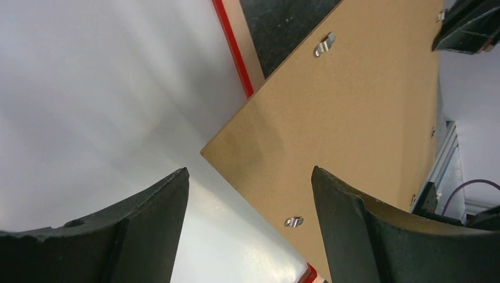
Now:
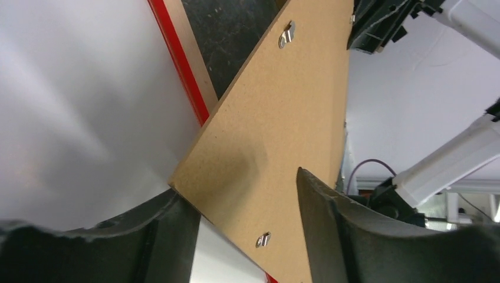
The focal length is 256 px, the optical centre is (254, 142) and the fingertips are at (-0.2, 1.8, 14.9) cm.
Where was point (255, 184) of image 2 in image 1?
[284, 170]
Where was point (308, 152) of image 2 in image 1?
[360, 154]
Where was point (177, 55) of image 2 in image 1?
[238, 62]
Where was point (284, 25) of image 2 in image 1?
[321, 37]
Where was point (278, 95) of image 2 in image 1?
[313, 101]
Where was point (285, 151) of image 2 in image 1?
[323, 148]
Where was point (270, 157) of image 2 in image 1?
[304, 151]
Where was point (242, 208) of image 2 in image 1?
[267, 189]
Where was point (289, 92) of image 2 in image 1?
[329, 98]
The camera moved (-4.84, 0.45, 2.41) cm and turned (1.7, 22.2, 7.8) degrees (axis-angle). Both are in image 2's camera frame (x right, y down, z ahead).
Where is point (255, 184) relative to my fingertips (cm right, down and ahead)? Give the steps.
Match in image 1: (284, 170)
Lens distortion: small
Corrected for the turn = (284, 170) rotated by (-1.7, -22.2, -7.8) degrees = (187, 181)
Shift in x = 187 - 255 = -68 px
Pixels from centre = 187 - 254 = -67 px
Depth = (focal length · move right - pixels from centre · move ahead) / shift = (256 · (-4.84) - (-67) · 2.41) / (-68) = (-1239.04 - (-161.47)) / (-68) = -1077.57 / (-68) = 15.8 cm
Right of the camera = (x - centre x) · depth / focal length = (255 - 254) · 15.8 / 256 = 0.1 cm
Down from the camera = (y - centre y) · depth / focal length = (184 - 142) · 15.8 / 256 = 2.6 cm
Offset = (right, down, depth) - fingertips = (0.1, 2.6, 15.8) - (-0.2, 1.8, 14.9) = (0.3, 0.8, 0.9) cm
Would closing now pinch that exact spot? maybe
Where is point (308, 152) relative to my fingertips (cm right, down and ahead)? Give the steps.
Match in image 1: (360, 154)
Lens distortion: small
Corrected for the turn = (360, 154) rotated by (-1.7, -22.2, -7.8) degrees = (257, 154)
Shift in x = 257 - 308 = -51 px
Pixels from centre = 257 - 254 = 3 px
Depth = (focal length · move right - pixels from centre · move ahead) / shift = (256 · (-4.84) - 3 · 2.41) / (-51) = (-1239.04 - 7.23) / (-51) = -1246.27 / (-51) = 24.4 cm
Right of the camera = (x - centre x) · depth / focal length = (308 - 254) · 24.4 / 256 = 5.1 cm
Down from the camera = (y - centre y) · depth / focal length = (152 - 142) · 24.4 / 256 = 1.0 cm
Offset = (right, down, depth) - fingertips = (5.1, 1.0, 24.4) - (-0.2, 1.8, 14.9) = (5.3, -0.8, 9.5) cm
Would closing now pinch that exact spot? no
